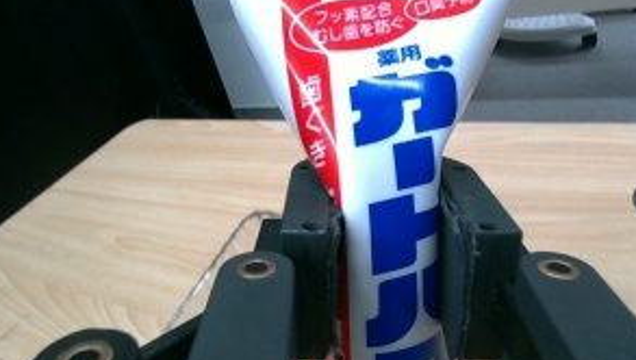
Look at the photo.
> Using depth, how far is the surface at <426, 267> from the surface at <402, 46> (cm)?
4.1 cm or so.
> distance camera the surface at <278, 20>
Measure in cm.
Looks like 8.5 cm.
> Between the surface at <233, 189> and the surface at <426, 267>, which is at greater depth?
The surface at <233, 189>, it's more distant.
